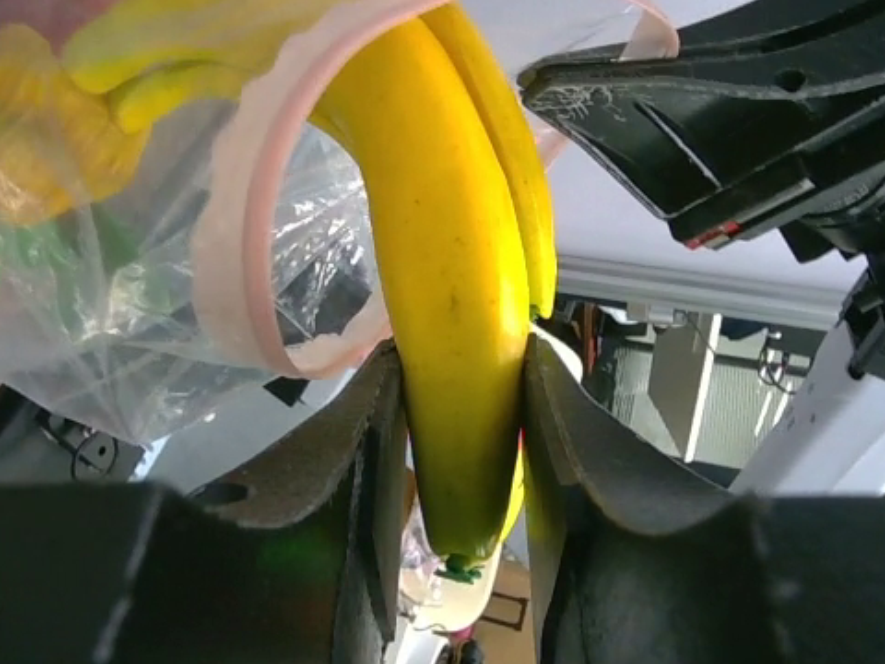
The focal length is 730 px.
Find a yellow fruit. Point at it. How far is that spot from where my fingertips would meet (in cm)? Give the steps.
Where the fingertips would meet: at (465, 355), depth ≈ 14.9 cm
Yellow fruit: at (399, 104), depth ≈ 12.8 cm
Forward = object depth − fingertip depth = 12.8 − 14.9 = -2.1 cm
Right of the fingertips ≈ -1.1 cm
Down from the fingertips ≈ -4.7 cm
Distance = √(forward² + right² + down²) = √((-2.1)² + (-1.1)² + (-4.7)²) = 5.3 cm
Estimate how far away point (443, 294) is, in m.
0.12
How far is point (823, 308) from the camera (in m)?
0.76
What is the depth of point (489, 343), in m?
0.12
